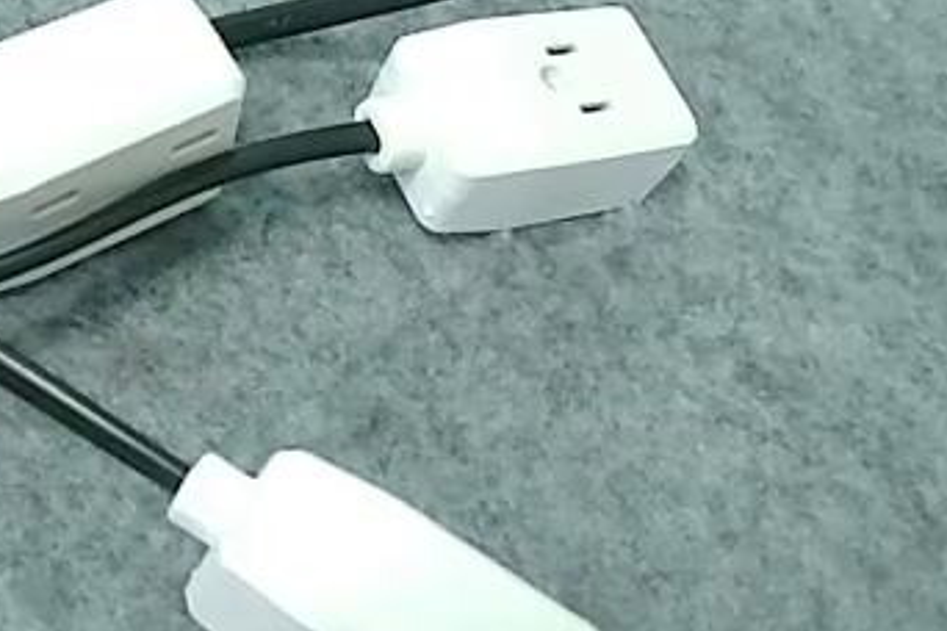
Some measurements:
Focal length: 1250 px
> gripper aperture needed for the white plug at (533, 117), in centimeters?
About 3.3 cm
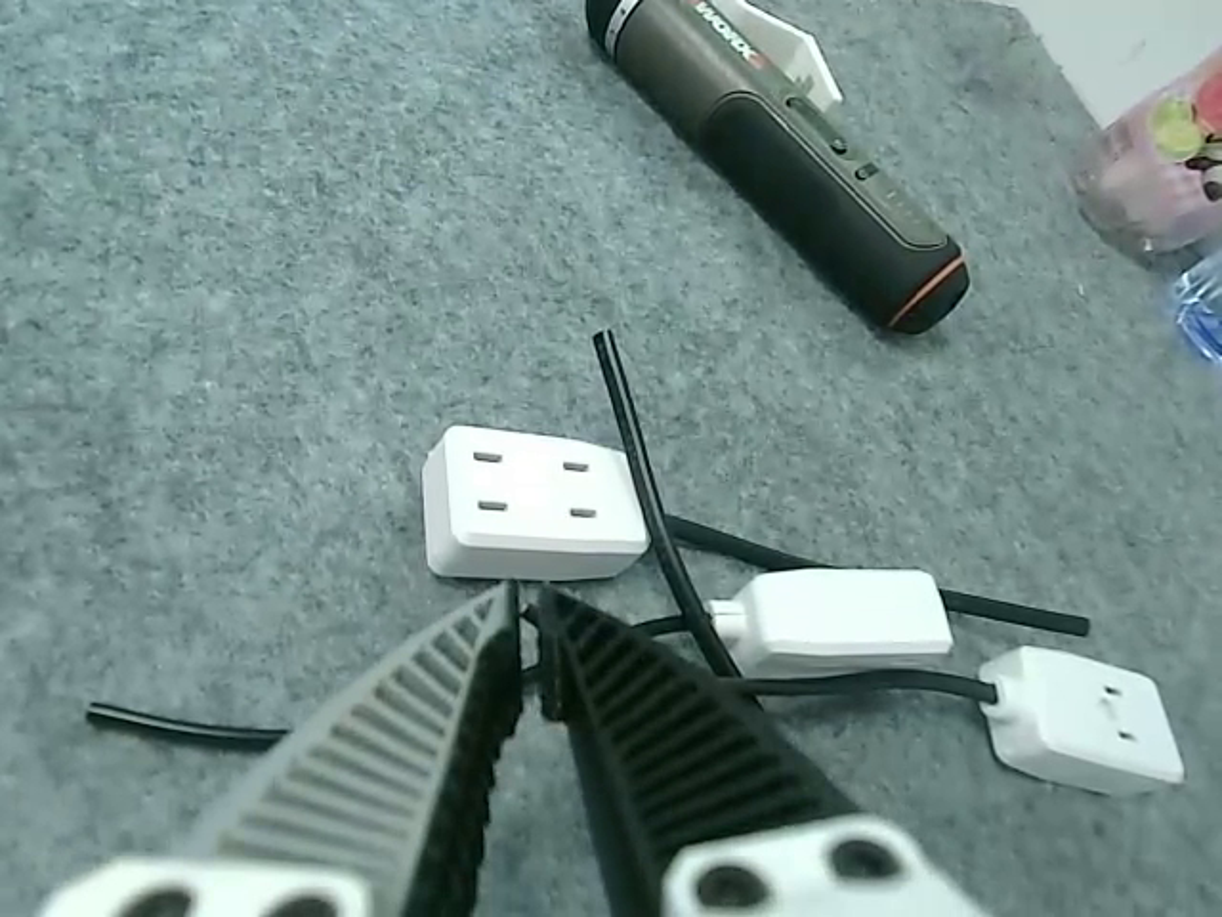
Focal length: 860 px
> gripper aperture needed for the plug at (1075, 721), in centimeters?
About 3.1 cm
